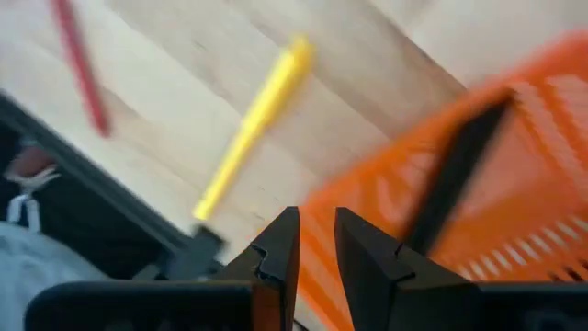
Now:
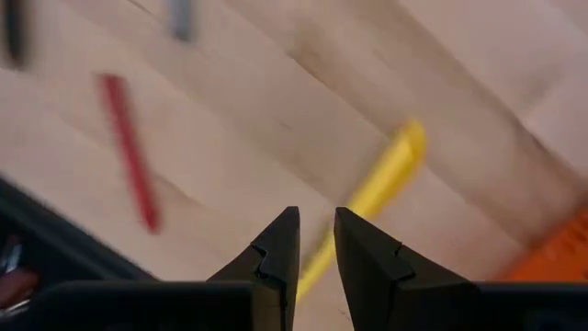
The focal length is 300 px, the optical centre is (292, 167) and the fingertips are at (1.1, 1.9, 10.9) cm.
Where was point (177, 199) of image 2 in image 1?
[125, 111]
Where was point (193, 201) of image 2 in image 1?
[135, 113]
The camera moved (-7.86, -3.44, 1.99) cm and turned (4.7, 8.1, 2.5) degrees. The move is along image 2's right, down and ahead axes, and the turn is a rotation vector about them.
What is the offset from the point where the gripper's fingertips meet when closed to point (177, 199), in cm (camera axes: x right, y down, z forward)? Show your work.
Same point in image 1: (125, 111)
Lens distortion: small
Corrected for the turn = (125, 111) rotated by (-4.7, -8.1, -2.5) degrees = (65, 141)
Shift in x = 65 - 177 = -112 px
Pixels from centre = 65 - 292 = -227 px
Depth = (focal length * move right - pixels from centre * move ahead) / shift = (300 * (-7.86) - (-227) * 1.99) / (-112) = (-2358 - (-451.73)) / (-112) = -1906.27 / (-112) = 17.0 cm
Right of the camera = (x - centre x) * depth / focal length = (177 - 292) * 17.0 / 300 = -6.5 cm
Down from the camera = (y - centre y) * depth / focal length = (199 - 167) * 17.0 / 300 = 1.8 cm
Offset = (right, down, depth) - fingertips = (-6.5, 1.8, 17.0) - (1.1, 1.9, 10.9) = (-7.6, -0.1, 6.1) cm
Would the fingertips close on that exact spot? no
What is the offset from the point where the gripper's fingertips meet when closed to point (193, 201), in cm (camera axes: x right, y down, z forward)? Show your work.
Same point in image 1: (135, 113)
Lens distortion: small
Corrected for the turn = (135, 113) rotated by (-4.7, -8.1, -2.5) degrees = (76, 143)
Shift in x = 76 - 193 = -117 px
Pixels from centre = 76 - 292 = -216 px
Depth = (focal length * move right - pixels from centre * move ahead) / shift = (300 * (-7.86) - (-216) * 1.99) / (-117) = (-2358 - (-429.84)) / (-117) = -1928.16 / (-117) = 16.5 cm
Right of the camera = (x - centre x) * depth / focal length = (193 - 292) * 16.5 / 300 = -5.4 cm
Down from the camera = (y - centre y) * depth / focal length = (201 - 167) * 16.5 / 300 = 1.9 cm
Offset = (right, down, depth) - fingertips = (-5.4, 1.9, 16.5) - (1.1, 1.9, 10.9) = (-6.5, 0.0, 5.6) cm
Would the fingertips close on that exact spot? no
